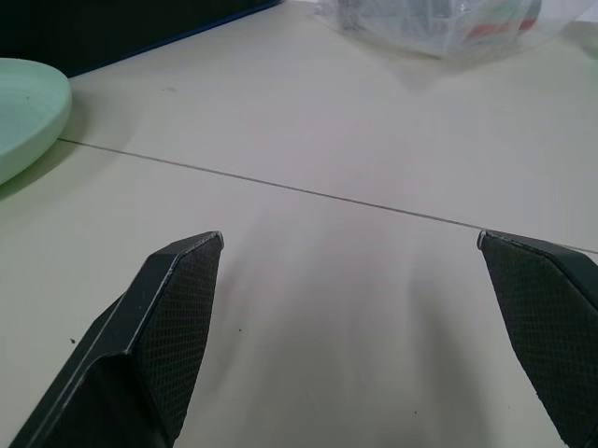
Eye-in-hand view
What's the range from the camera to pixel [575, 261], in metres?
About 0.071 metres.
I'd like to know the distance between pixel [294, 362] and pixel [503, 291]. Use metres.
About 0.069 metres.
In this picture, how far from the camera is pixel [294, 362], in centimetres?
About 12.6 centimetres.
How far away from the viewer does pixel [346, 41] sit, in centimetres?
About 38.3 centimetres.
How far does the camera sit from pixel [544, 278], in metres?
About 0.074 metres.
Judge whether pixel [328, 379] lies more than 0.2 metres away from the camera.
Nope.
